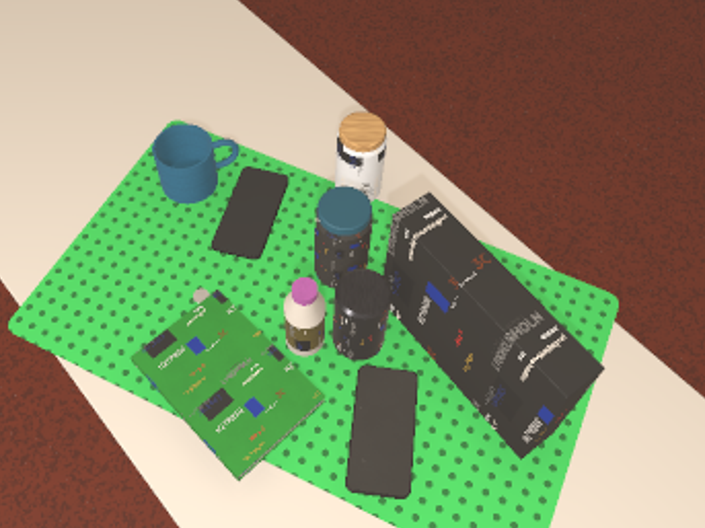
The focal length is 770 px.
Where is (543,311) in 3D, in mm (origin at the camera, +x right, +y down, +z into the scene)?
(195, 48, 797)

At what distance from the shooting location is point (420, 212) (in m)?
0.853

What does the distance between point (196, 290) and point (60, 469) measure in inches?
32.61

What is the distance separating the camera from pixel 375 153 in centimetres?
99.8

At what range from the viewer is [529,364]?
776 mm

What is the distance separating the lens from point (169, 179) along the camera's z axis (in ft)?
3.408

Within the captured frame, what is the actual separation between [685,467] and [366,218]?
1.546 feet

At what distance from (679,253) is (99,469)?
147.0 centimetres

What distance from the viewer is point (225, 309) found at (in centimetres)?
98.0

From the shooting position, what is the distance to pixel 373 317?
870mm

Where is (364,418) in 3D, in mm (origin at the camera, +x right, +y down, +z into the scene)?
(14, 183, 924)

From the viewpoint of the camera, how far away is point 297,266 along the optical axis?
1.037m

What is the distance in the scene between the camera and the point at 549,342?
0.779m

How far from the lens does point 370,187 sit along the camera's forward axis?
1059 mm

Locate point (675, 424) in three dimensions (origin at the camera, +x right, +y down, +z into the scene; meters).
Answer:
(0.388, 0.192, 0.950)

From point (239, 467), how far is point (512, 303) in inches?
14.09
